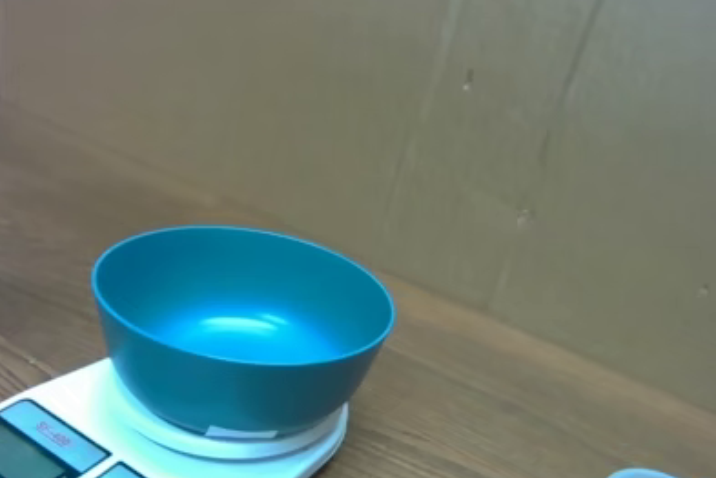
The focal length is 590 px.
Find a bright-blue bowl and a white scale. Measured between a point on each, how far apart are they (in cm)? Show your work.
Bright-blue bowl: at (245, 316), depth ≈ 41.2 cm
White scale: at (71, 433), depth ≈ 31.1 cm
Difference in the image plane ≈ 8.5 cm
Depth difference = 41.2 - 31.1 = 10.1 cm
Distance = √(difference in the image plane² + depth difference²) = √(8.5² + 10.1²) = 13.2 cm
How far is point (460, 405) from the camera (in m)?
0.476
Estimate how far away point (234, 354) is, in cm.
38.5
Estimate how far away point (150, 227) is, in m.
0.620
